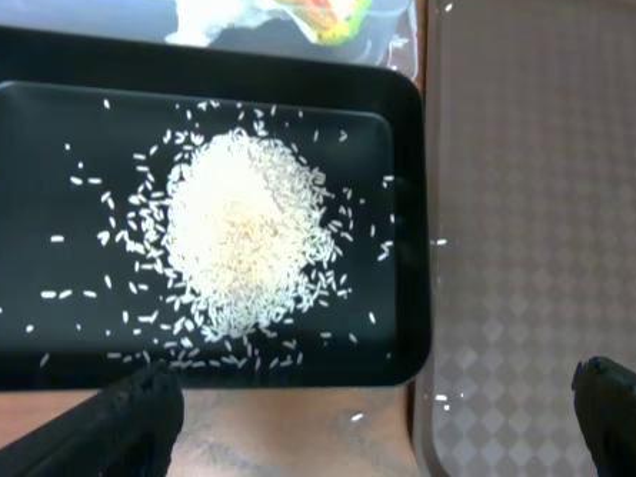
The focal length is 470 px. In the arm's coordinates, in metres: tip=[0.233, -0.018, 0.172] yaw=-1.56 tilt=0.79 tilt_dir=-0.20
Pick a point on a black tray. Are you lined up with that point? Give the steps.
Black tray: pixel (15, 84)
Going straight down, the gripper lands at: (307, 375)
Gap right in the picture ≈ -0.184 m
Gap up in the picture ≈ 0.165 m
Picture right, in the arm's axes = (cos(yaw), sin(yaw)) = (cos(-1.56), sin(-1.56)) = (0.011, -1.000)
Picture up, in the arm's axes = (-sin(yaw), cos(yaw)) = (1.000, 0.011)
Move = gap right · picture right + gap up · picture up = -0.184 · (0.011, -1.000) + 0.165 · (1.000, 0.011) = (0.163, 0.186) m
New position = tip + move = (0.233, -0.018) + (0.163, 0.186) = (0.396, 0.168) m
Length of the move = √(0.163² + 0.186²) = 0.247 m
Lined up (within 0.02 m)? 0.247 ≥ 0.02, so no
